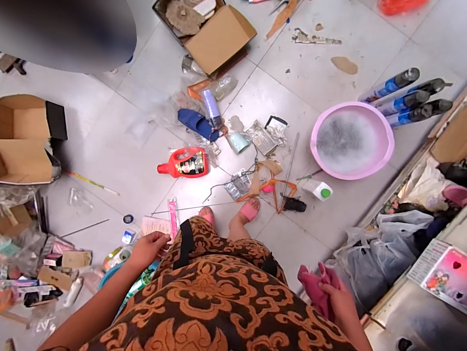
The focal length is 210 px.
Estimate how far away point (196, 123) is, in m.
1.14
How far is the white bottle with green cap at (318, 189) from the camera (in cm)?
111.1
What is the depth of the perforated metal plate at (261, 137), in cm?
119.3
